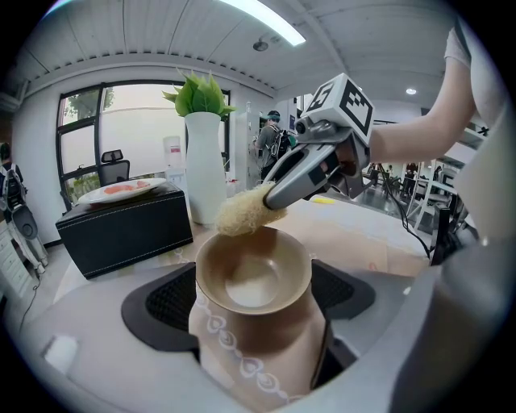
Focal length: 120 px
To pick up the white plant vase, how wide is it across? Around 0.078 m.
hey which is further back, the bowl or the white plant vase The white plant vase.
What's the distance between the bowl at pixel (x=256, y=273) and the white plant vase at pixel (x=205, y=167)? Around 0.210 m.
